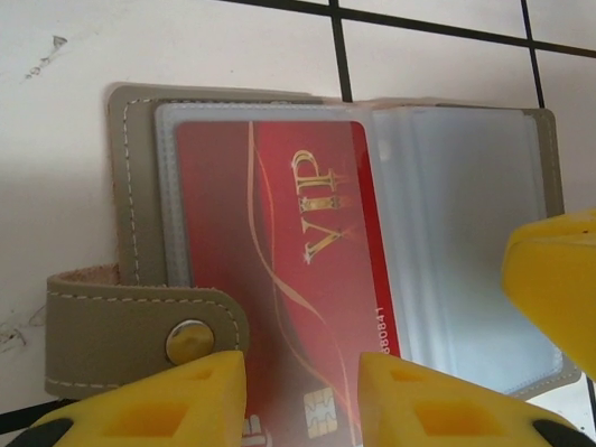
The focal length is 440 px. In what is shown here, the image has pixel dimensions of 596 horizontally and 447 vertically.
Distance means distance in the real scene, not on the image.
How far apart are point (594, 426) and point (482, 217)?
0.104 metres

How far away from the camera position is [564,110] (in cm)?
19.1

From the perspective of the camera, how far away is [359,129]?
0.126 m

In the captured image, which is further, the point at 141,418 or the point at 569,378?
the point at 569,378

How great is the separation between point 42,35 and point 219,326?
0.077 meters

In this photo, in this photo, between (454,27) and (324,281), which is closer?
(324,281)

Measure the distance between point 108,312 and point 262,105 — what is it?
6.3cm

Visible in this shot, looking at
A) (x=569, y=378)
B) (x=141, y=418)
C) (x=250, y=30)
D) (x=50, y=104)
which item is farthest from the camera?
(x=569, y=378)

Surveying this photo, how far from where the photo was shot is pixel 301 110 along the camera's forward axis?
11.9cm

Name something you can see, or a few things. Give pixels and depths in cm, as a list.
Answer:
- card holder (131, 197): 10.3 cm
- red VIP card (277, 254): 11.0 cm

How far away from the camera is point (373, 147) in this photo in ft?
0.421

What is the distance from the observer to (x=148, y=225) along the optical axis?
0.338 feet

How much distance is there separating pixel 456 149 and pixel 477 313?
53mm

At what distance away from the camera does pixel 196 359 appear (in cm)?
8.9

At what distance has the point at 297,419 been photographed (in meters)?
0.108

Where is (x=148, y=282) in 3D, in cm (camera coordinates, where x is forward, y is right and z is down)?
(10.0, -3.4, 1.3)

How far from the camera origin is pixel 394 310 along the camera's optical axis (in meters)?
0.125

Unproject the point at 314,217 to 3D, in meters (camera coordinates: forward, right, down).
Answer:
(0.116, 0.004, -0.002)
